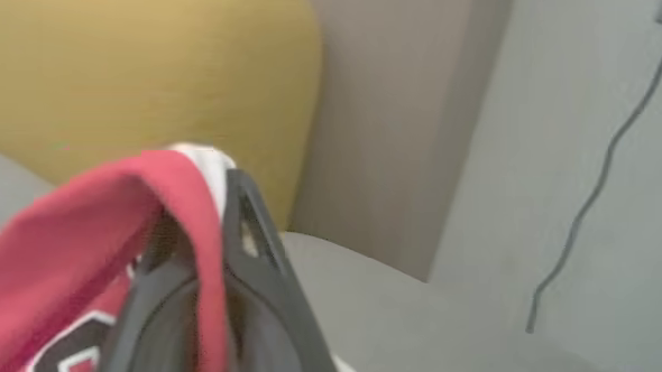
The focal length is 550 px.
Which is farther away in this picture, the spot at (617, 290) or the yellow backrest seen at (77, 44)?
I'd go with the spot at (617, 290).
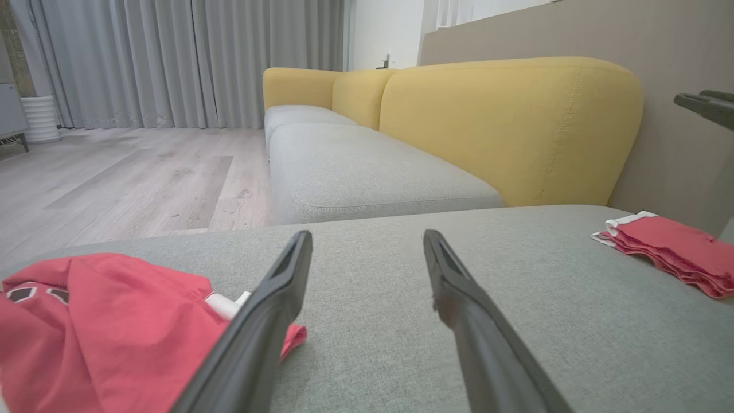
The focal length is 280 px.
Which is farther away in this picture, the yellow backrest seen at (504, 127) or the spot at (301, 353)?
I'd go with the yellow backrest seen at (504, 127).
